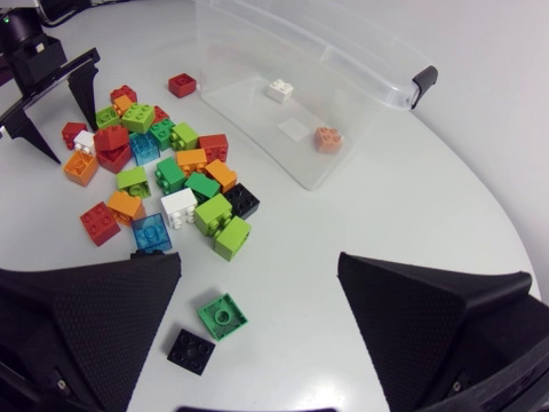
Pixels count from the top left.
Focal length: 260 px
From the viewpoint of this photo, the green brick at pixel (x=221, y=313) is 21.1 cm away.
From the look of it, the black brick at pixel (x=190, y=350) is 18.2 cm from the camera.
The z-distance from the camera to the surface at (x=178, y=176) is 24.8 cm.
Measured point to point, the black brick at pixel (x=190, y=350) and the green brick at pixel (x=221, y=313) are 4.4 cm apart.
The surface at (x=49, y=121) lies at a distance from the surface at (x=127, y=187) of about 22.7 cm.
Looking through the camera, the surface at (x=271, y=165) is about 32.5 cm away.
From the lens, the surface at (x=341, y=201) is about 32.3 cm away.
The z-distance from the camera to the surface at (x=49, y=121) is 27.0 cm.
